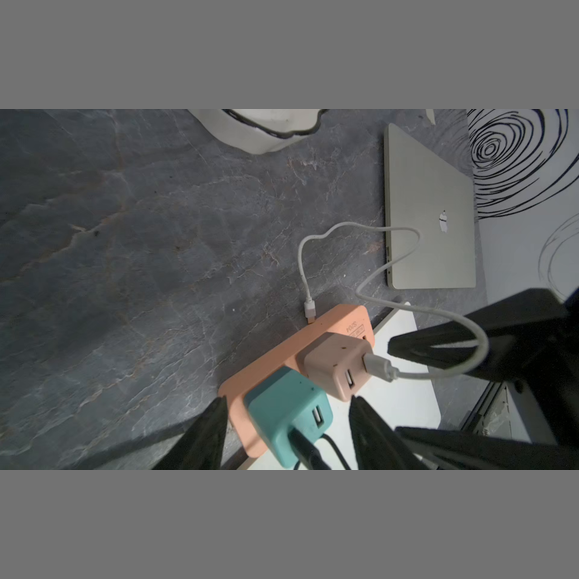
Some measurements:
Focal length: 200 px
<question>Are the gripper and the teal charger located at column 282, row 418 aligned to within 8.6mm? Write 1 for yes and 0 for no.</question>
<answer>0</answer>
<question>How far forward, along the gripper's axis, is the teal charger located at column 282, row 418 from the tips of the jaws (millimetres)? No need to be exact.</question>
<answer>7mm.</answer>
